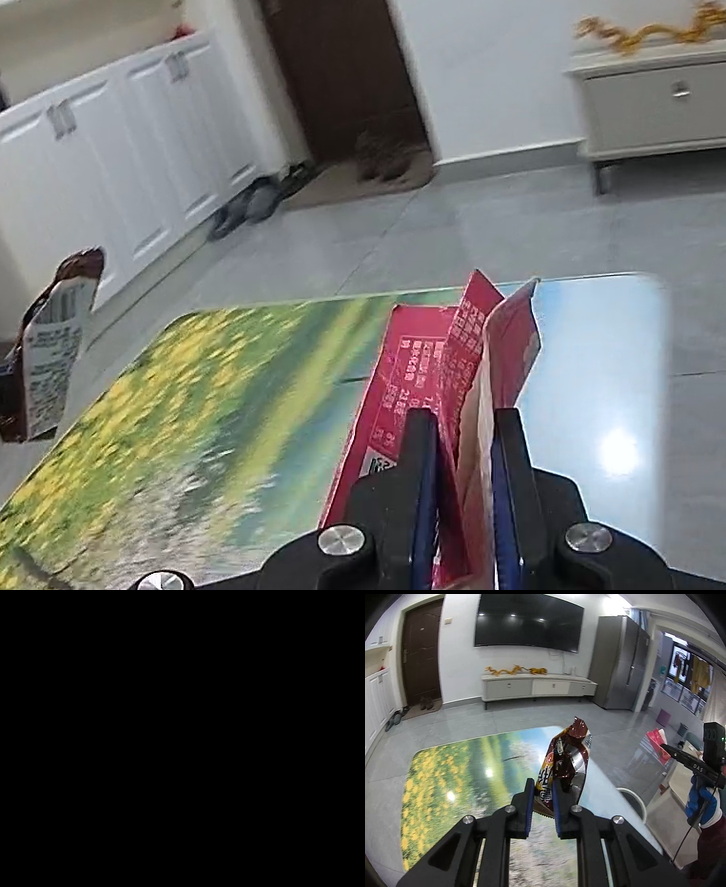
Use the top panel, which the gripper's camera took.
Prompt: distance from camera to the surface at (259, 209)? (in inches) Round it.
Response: About 108 inches from the camera.

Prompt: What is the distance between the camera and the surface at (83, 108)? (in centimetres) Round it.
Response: The camera is 211 centimetres from the surface at (83, 108).

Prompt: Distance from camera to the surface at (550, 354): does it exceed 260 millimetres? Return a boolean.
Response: True

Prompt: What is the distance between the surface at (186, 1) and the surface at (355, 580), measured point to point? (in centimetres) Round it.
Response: The distance is about 325 centimetres.

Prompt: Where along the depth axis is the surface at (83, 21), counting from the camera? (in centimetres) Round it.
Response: I'd say 229 centimetres.

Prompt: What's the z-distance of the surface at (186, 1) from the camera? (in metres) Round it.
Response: Roughly 2.75 metres.

